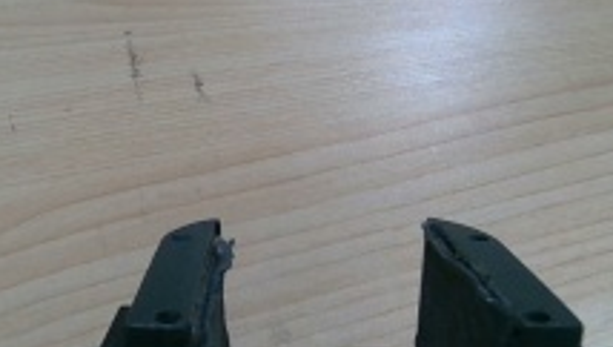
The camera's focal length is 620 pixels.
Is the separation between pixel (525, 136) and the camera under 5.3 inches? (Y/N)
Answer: N
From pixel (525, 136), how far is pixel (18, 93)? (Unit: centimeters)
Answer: 17.4 centimeters
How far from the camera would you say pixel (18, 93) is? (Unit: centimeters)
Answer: 21.4 centimeters
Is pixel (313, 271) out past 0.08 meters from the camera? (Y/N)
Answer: Y
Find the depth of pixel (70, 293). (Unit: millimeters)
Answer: 160 millimeters
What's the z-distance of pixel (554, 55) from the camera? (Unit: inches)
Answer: 9.7 inches
